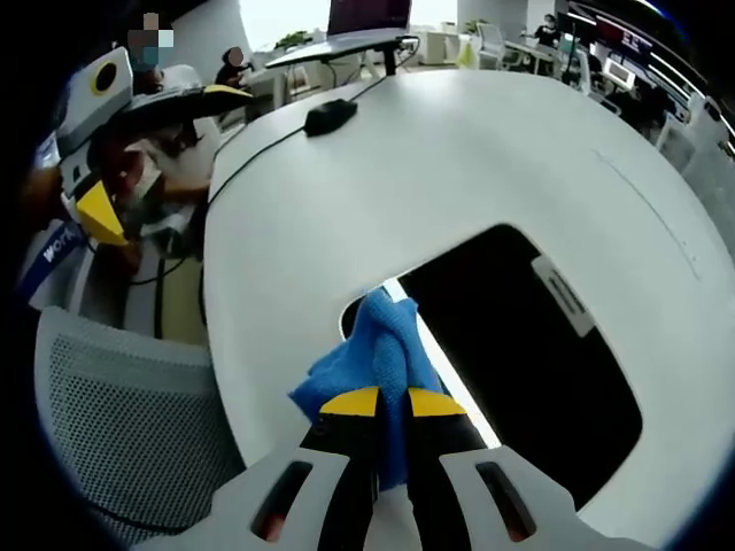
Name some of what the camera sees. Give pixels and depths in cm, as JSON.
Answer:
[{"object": "cloth", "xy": [373, 344], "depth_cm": 12.4}, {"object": "table", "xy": [459, 149], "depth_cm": 24.1}]

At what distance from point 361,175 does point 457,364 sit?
197 millimetres

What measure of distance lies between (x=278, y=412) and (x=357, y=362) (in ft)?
0.226

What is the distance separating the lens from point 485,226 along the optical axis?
0.183 meters

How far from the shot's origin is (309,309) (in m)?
0.166

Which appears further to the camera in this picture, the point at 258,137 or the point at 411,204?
the point at 258,137

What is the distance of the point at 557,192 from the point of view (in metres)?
0.198

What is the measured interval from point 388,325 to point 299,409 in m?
0.083

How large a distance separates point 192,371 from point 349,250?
0.539 feet

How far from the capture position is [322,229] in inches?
7.87

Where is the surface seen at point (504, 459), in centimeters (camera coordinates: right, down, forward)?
(3.5, 5.1, 4.9)

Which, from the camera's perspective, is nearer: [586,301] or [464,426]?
[464,426]

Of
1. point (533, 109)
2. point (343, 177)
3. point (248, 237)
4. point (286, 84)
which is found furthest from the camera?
point (286, 84)

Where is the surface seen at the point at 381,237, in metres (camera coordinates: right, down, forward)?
(0.000, -0.034, 0.188)

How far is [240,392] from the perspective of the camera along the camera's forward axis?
0.140 m

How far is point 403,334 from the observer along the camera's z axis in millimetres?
116

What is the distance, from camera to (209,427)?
12.4cm

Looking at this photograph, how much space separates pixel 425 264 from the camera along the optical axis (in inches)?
6.60
